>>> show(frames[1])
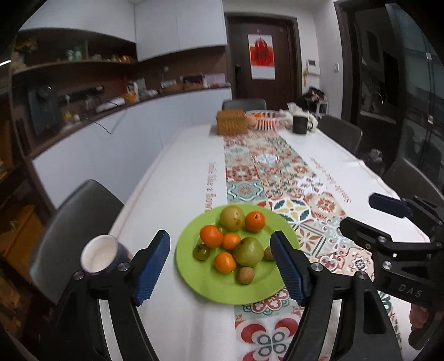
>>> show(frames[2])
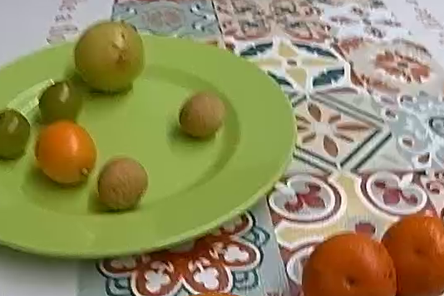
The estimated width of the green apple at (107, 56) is 1.9 in.
